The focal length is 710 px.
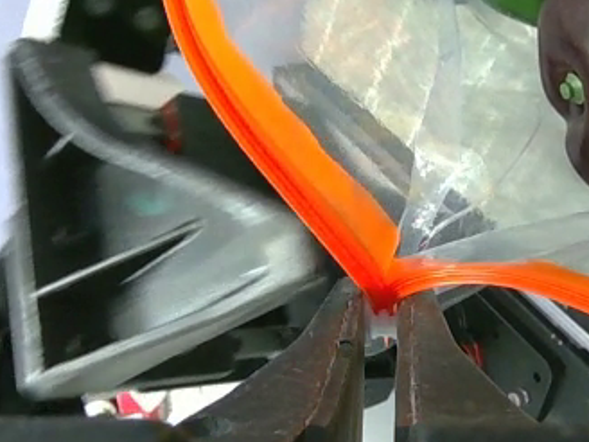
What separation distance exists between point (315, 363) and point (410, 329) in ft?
0.068

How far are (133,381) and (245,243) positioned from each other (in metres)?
0.060

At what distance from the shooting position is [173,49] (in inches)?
10.89

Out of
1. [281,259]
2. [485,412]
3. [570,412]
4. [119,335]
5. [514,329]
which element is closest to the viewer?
[485,412]

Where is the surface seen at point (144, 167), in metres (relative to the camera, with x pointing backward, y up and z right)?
(-0.177, 0.013, -0.035)

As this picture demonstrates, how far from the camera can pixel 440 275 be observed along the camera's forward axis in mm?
140

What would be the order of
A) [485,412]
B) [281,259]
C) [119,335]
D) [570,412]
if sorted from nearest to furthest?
[485,412], [281,259], [119,335], [570,412]

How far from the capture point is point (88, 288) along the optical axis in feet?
0.619

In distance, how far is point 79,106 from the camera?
0.199 meters

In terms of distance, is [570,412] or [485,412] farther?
[570,412]

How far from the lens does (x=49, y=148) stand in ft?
0.674

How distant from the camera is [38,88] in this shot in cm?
19.9

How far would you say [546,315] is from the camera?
0.404 meters

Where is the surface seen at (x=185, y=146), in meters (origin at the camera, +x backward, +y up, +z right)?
(-0.228, 0.023, -0.033)

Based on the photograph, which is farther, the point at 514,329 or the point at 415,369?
the point at 514,329

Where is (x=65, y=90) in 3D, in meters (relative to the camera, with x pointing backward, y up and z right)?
(-0.201, 0.035, -0.061)

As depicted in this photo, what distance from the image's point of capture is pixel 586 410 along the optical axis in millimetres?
383

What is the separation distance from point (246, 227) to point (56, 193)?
0.072 m

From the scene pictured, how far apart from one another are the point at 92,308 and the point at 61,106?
53mm

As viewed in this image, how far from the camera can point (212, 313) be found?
0.519ft

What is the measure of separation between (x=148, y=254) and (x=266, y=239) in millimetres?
38

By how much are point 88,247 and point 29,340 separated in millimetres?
29
